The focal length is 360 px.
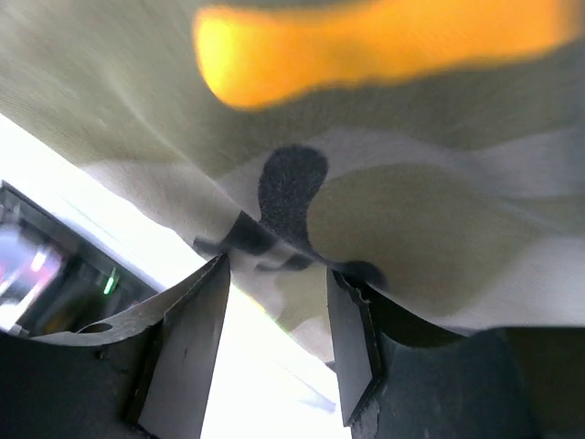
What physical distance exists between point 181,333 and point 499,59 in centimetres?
8.6

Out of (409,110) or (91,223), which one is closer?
(409,110)

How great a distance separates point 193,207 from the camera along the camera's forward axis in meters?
0.13

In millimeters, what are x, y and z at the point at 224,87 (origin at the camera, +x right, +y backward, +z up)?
(-15, -79, 31)

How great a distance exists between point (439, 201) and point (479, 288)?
38 millimetres

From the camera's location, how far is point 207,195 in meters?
0.13

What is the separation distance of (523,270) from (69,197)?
0.22m

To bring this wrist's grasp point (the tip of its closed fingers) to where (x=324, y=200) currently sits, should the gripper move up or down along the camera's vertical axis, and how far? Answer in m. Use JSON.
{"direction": "up", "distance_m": 0.023}

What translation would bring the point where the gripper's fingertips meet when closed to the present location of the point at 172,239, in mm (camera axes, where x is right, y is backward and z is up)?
(-61, -51, 9)

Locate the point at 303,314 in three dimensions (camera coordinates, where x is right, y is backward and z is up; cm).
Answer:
(0.5, -16.9, -4.2)

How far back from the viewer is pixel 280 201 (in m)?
0.11

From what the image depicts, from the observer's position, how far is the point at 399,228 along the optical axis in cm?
10.1

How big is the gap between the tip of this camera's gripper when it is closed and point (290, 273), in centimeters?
0.7

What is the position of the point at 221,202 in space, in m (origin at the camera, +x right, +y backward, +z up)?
(-0.025, -0.127, 0.008)

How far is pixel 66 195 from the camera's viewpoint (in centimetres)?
20.6

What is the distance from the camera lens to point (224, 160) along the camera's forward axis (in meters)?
0.10

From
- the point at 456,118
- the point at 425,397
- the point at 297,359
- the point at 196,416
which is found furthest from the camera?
the point at 297,359

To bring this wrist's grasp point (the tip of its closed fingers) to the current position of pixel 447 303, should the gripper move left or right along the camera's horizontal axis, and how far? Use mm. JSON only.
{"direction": "right", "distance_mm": 58}

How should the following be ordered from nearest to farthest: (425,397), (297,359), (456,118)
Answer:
1. (425,397)
2. (456,118)
3. (297,359)

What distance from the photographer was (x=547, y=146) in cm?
7.0

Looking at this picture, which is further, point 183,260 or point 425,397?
point 183,260

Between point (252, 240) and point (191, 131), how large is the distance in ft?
0.17

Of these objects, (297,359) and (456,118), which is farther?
(297,359)

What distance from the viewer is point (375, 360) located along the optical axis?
6.7cm

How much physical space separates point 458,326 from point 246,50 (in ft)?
0.38

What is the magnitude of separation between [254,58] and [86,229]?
0.716ft

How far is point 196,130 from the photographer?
0.09 meters
